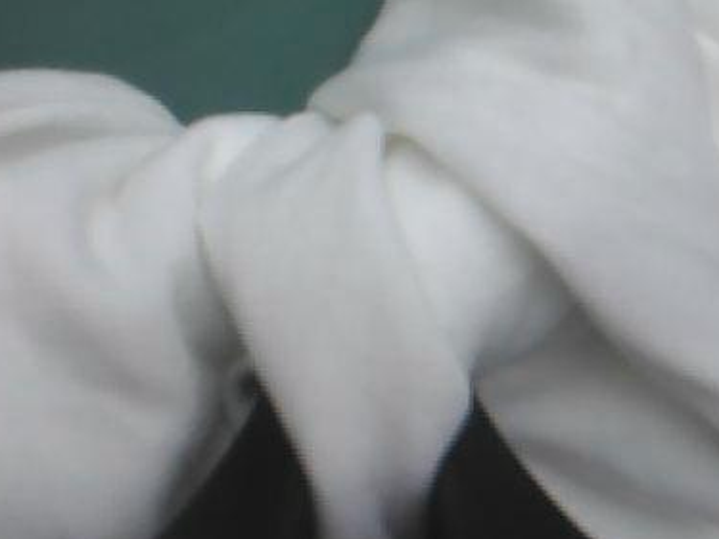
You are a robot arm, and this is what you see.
- the T-shirt at [336, 325] → point [583, 162] length (inches): 1.5
- the T-shirt at [336, 325] or point [275, 66] farther away: point [275, 66]
- point [119, 315] depth (inches): 4.2
- camera-to-point [369, 94] distance (inches): 4.5
- point [202, 18] depth (inches): 5.2
- dist point [119, 315] to point [202, 18] (inches): 1.9
- camera-to-point [583, 162] distance (inches): 4.5
